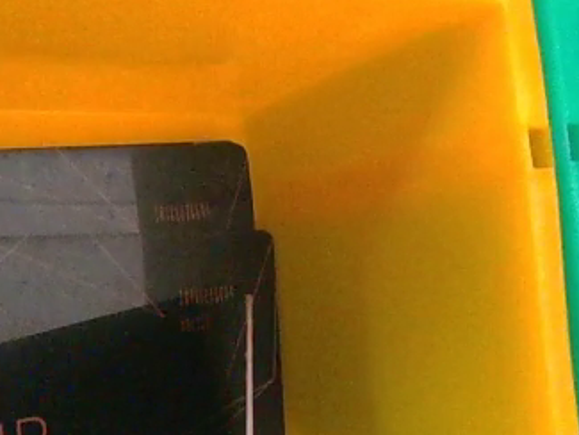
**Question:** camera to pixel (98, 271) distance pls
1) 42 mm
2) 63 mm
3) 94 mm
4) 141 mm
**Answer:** 4

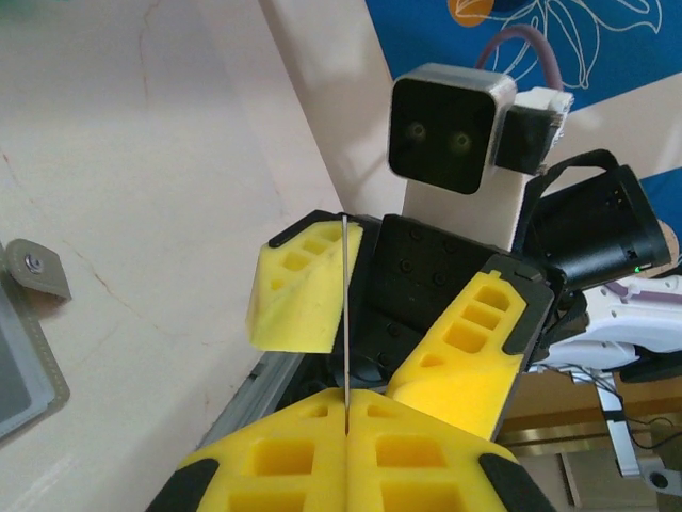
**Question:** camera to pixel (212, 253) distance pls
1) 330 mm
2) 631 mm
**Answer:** 1

